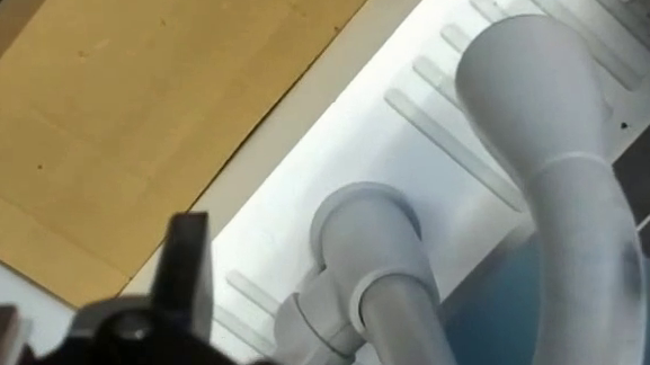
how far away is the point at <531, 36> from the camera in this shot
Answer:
21.0 centimetres
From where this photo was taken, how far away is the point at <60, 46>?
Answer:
43.9 centimetres
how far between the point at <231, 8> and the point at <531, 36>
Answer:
26.5 centimetres
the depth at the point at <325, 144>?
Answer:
37.4 centimetres
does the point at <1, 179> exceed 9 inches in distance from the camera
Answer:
yes
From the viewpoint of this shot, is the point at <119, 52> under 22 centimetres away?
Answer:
no
